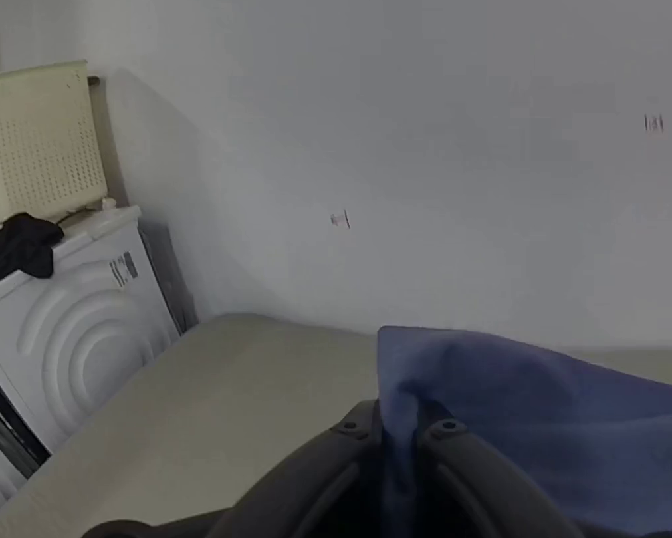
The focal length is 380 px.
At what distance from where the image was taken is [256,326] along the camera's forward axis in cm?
95.3

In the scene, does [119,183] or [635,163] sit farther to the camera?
[119,183]

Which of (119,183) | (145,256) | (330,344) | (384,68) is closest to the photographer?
(384,68)

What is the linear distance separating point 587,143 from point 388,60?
396 mm

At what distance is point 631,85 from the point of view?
443 millimetres

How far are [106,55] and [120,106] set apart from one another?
0.619 feet

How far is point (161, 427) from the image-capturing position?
2.184 feet

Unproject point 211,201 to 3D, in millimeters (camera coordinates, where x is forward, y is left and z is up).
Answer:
(989, 342, 179)

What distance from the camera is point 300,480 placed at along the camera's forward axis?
0.075 m

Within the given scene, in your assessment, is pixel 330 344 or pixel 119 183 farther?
pixel 119 183

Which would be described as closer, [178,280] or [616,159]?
[616,159]

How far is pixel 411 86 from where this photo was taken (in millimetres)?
630

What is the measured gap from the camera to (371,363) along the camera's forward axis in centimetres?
76.7

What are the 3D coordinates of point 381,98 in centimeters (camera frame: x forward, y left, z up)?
(66.5, -8.0, 32.5)

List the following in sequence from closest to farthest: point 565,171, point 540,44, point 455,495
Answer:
point 455,495, point 540,44, point 565,171

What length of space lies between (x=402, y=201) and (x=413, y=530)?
69.4cm

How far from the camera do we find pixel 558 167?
571 millimetres

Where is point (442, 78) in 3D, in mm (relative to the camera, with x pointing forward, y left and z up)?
(597, -181, 343)

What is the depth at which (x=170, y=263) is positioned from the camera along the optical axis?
120.7 centimetres

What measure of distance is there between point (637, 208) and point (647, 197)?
0.027 metres

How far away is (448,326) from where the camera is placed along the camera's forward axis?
823 mm

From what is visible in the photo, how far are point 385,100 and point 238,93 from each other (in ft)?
1.196

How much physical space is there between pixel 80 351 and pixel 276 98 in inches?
30.71
